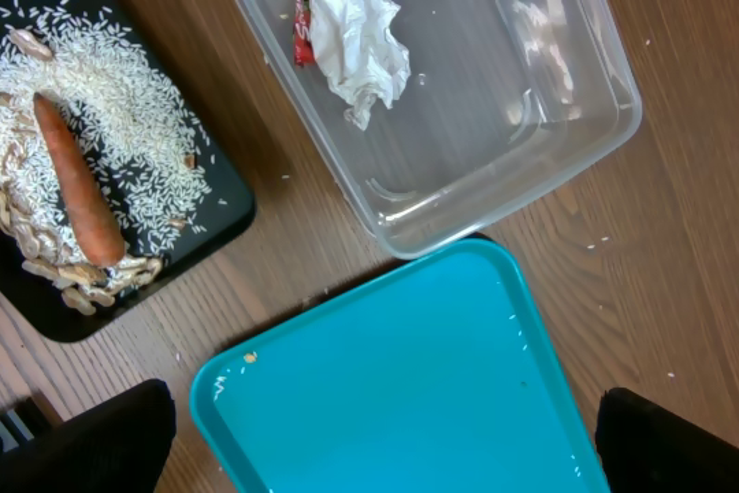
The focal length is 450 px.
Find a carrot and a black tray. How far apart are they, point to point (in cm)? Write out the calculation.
Carrot: at (92, 219), depth ~ 31.1 cm
Black tray: at (32, 293), depth ~ 33.2 cm
Gap in the image plane ~ 8.1 cm
Depth gap = 33.2 - 31.1 = 2.1 cm
Straight-line distance = sqrt(gap in the image plane**2 + depth gap**2) = sqrt(8.1**2 + 2.1**2) = 8.4 cm
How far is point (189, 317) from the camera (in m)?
0.363
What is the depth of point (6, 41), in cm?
30.4
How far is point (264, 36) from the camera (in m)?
0.318
